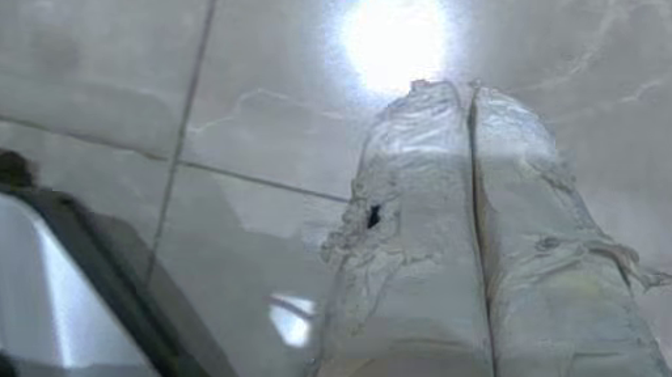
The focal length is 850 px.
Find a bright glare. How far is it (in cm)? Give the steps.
Pixel: (396, 20)
Edges: (344, 50), (446, 30)
Span in pixels = √((446 - 344)² + (50 - 30)²) = 104 px
True span ≈ 8.7 cm
Distance = focal length × true span / span in pixels = 850 × 8.7 / 104 = 71.1 cm
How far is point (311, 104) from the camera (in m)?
0.710
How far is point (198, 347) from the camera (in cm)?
71.8
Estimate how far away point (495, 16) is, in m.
0.711
